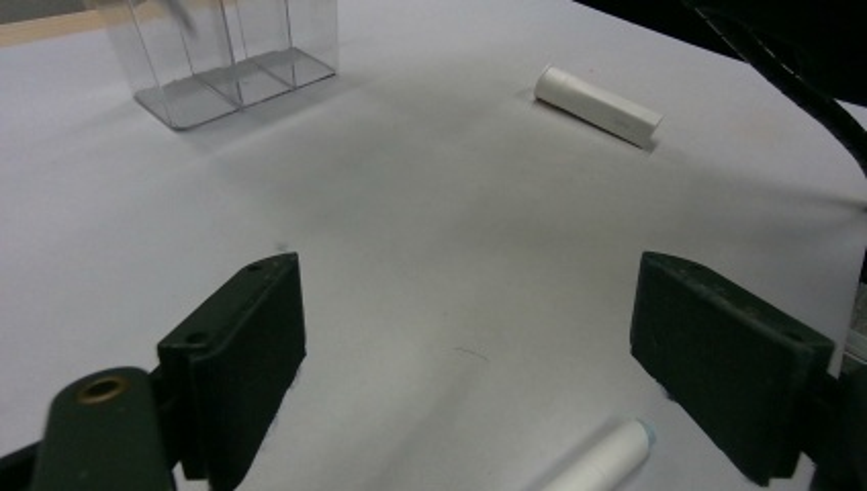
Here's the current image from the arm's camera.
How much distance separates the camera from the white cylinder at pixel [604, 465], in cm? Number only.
14.6
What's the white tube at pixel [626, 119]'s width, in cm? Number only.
2.3
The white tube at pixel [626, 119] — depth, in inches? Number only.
11.9
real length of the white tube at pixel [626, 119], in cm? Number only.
8.6
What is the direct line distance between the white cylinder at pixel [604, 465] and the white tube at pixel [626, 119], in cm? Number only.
23.7
